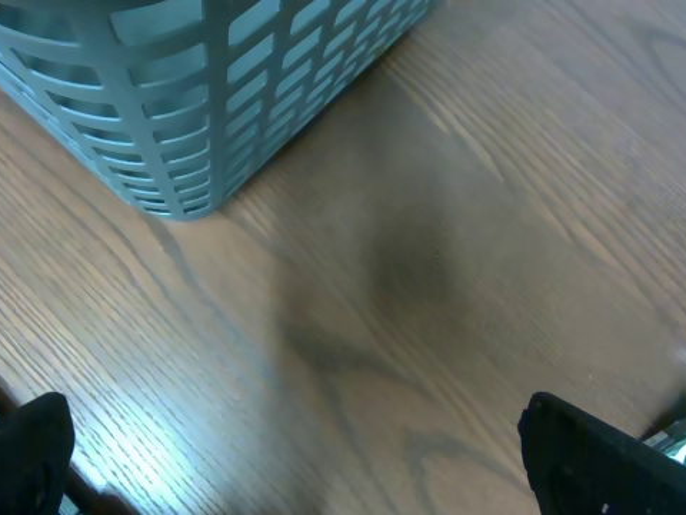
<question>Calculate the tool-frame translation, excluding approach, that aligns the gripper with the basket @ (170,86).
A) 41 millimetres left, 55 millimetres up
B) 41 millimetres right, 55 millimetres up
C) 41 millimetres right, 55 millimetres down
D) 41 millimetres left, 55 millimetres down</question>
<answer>A) 41 millimetres left, 55 millimetres up</answer>
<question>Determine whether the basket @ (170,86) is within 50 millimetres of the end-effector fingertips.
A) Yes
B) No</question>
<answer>B) No</answer>
